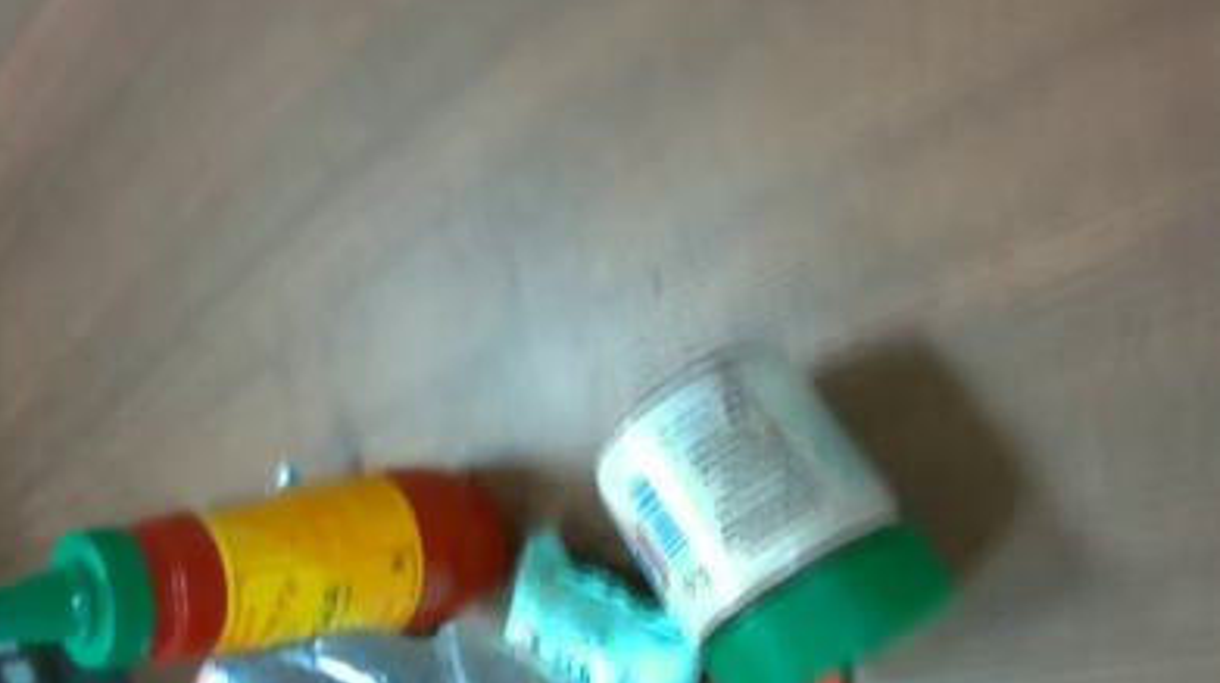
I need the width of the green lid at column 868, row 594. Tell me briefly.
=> Looks like 2.4 cm.
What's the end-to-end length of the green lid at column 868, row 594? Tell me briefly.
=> Looks like 6.3 cm.
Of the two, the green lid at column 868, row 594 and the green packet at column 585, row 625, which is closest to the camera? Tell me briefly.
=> The green lid, by the look of it.
